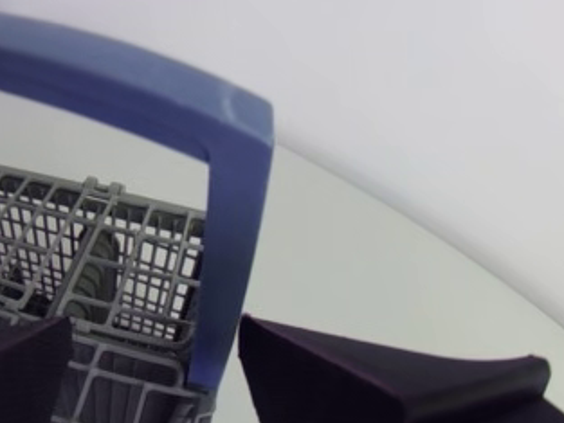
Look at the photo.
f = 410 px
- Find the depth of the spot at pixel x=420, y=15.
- 36.2 cm
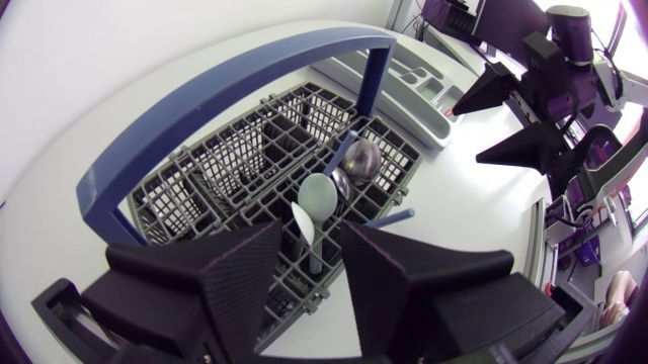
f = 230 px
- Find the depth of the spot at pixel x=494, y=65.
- 19.3 cm
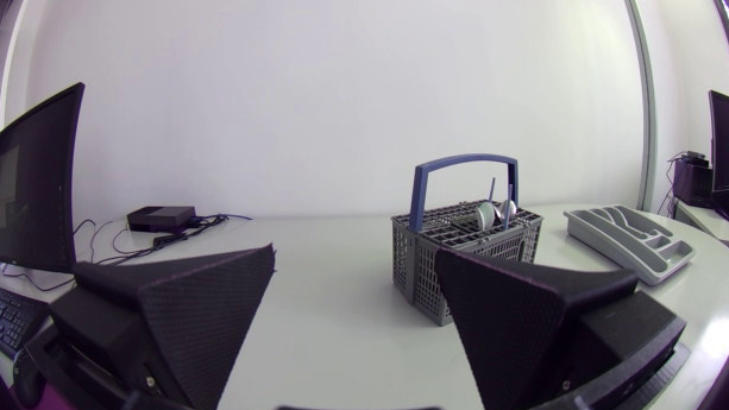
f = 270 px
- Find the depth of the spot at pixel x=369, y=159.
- 78.2 cm
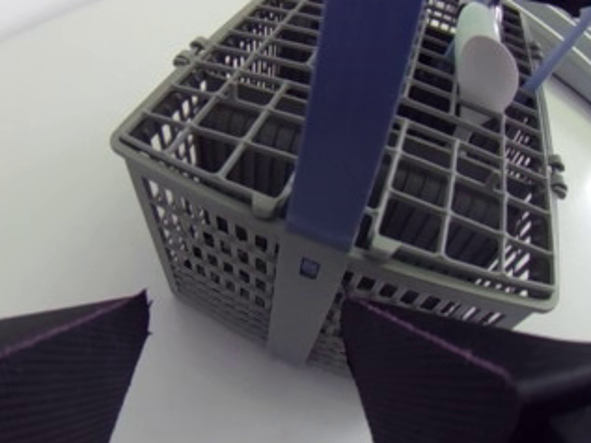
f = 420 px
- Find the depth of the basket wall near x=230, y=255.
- 15.1 cm
